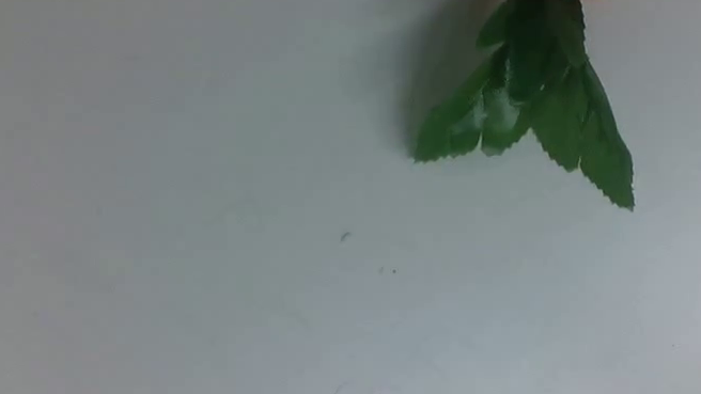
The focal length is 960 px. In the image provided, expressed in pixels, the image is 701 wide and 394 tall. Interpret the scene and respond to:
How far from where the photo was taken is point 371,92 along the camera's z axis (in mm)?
299

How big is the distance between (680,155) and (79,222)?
196mm

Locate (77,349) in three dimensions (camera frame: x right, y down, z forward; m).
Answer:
(-0.079, 0.045, 0.290)

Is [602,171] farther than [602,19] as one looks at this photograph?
No

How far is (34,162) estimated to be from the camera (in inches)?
11.08

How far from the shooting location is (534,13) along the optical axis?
275 millimetres

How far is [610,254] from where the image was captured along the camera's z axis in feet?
1.062

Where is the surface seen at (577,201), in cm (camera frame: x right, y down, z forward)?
(7.6, 0.1, 31.9)

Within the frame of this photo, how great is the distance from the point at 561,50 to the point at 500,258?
78 mm

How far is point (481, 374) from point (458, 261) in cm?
4.0

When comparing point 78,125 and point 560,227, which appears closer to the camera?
point 78,125

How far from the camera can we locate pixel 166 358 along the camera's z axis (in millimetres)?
296

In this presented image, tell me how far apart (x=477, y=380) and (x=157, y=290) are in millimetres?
108

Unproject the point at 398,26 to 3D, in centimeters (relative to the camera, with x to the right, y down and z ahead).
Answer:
(1.5, -5.3, 29.8)

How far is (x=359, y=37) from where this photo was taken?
0.972ft

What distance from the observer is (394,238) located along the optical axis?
30.7cm

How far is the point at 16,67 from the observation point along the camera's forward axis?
0.911ft

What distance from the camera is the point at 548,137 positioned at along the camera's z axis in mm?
287

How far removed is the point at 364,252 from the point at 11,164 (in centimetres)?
10.6
